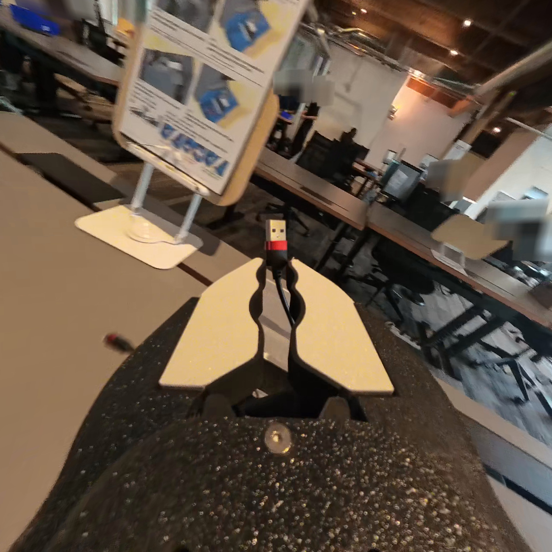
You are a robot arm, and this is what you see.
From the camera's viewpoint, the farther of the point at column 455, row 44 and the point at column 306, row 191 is the point at column 455, row 44.
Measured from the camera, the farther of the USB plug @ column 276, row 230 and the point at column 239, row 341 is the USB plug @ column 276, row 230.
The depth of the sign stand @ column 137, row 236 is fifty-two centimetres.
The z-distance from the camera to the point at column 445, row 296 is three hundred sixteen centimetres.
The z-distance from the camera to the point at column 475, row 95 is four hundred seventy-two centimetres.
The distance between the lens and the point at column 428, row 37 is four hundred fifty centimetres.
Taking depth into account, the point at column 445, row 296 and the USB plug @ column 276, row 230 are three hundred eighty-one centimetres apart.
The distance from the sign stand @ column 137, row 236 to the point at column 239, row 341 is fifty-five centimetres.
